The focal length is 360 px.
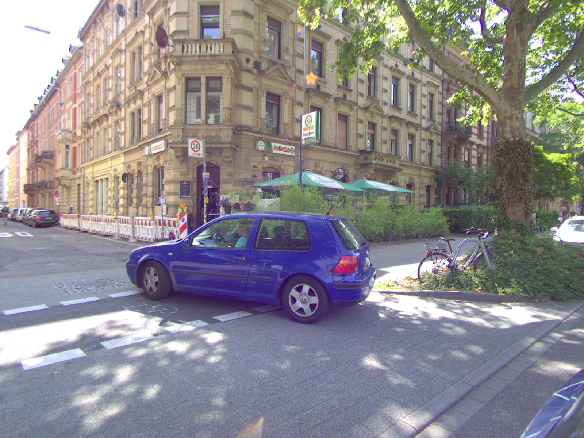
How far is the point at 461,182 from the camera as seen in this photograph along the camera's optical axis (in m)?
34.2

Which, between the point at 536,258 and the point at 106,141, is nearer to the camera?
the point at 536,258

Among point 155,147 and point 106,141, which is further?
point 106,141

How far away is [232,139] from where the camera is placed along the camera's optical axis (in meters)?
17.3

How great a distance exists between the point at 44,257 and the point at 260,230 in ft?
30.3

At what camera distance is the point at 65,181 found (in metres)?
34.7

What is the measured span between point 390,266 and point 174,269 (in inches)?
237

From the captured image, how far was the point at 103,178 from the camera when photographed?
1075 inches

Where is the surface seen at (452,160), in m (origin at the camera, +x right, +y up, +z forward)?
(13.27, 4.69, 30.77)

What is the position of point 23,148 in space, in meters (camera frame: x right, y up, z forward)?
(-50.22, 12.71, 65.16)

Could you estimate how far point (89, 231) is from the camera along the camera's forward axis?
20871 mm

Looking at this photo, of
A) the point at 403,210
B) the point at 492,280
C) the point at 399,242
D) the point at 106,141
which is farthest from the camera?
the point at 106,141

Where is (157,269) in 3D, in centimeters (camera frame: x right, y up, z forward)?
(-210, -76, 558)

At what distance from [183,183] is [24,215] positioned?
26656 mm

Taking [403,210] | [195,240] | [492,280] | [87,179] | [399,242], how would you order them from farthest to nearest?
[87,179], [403,210], [399,242], [492,280], [195,240]

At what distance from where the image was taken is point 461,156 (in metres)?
34.4

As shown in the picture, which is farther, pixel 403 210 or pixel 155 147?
pixel 155 147

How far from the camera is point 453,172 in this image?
3081 cm

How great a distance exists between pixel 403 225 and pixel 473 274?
10153 mm

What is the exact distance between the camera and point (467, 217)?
21.6 meters

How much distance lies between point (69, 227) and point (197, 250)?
24722mm

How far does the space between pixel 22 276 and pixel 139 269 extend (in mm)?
3819

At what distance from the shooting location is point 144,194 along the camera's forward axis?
20286 millimetres
